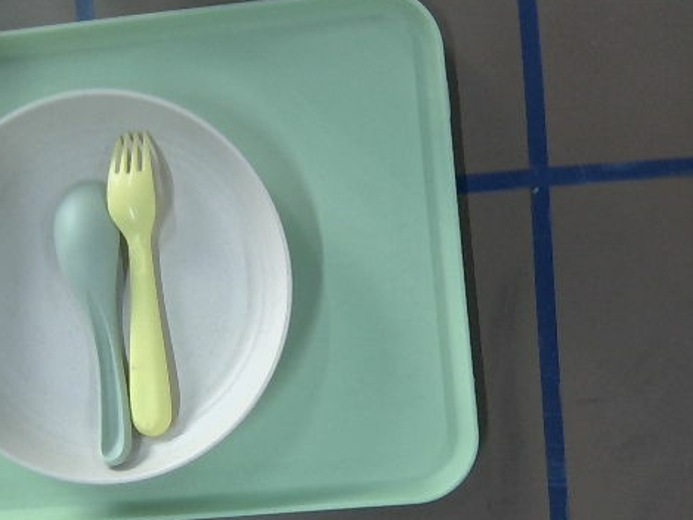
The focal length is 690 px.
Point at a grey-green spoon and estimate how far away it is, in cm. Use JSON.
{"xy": [86, 232], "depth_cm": 35.3}
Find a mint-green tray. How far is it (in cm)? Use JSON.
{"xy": [325, 84], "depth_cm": 36.5}
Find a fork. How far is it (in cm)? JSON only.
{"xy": [132, 192], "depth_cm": 35.1}
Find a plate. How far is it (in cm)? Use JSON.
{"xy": [5, 333], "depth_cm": 37.2}
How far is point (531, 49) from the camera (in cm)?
35.8
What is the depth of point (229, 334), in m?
0.36
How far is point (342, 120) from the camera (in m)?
0.36
